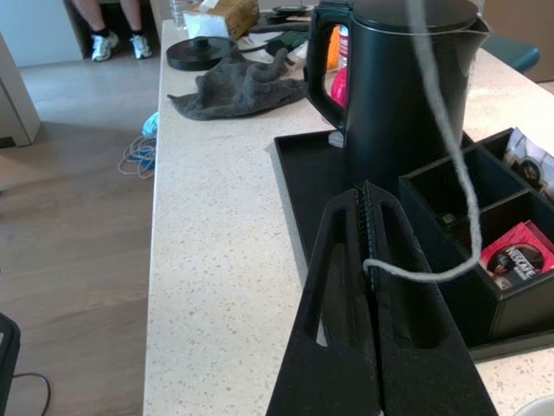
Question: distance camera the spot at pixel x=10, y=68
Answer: 2398 mm

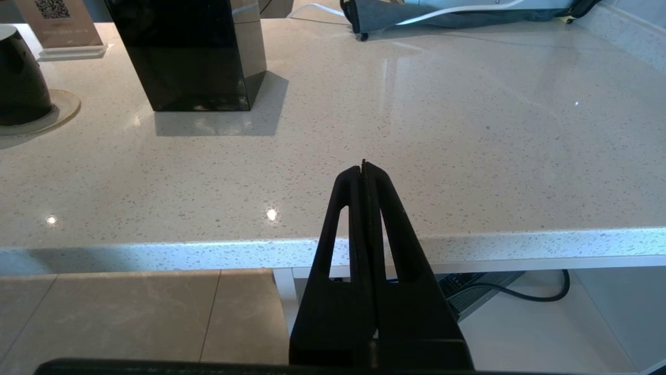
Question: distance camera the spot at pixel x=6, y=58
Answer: 360 mm

